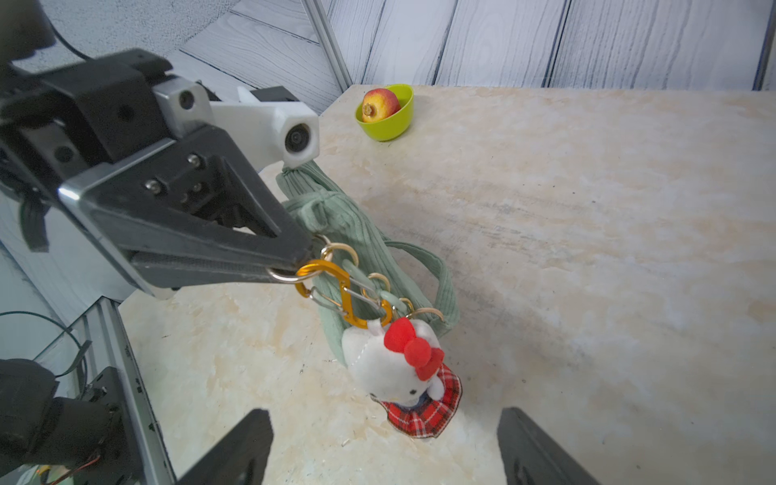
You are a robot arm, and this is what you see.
For a straight-on approach to the sage-green bag at (324, 211), shift the end effector 0.033 m to the left and 0.042 m up.
For a straight-on approach to the bowl at (384, 130), shift the end effector 0.004 m to the left and 0.060 m up.
To be level with the bowl at (384, 130), the gripper must still advance 0.428 m.
Along the gripper's pointing direction, the sage-green bag at (324, 211) lies ahead of the fingertips by 0.078 m.
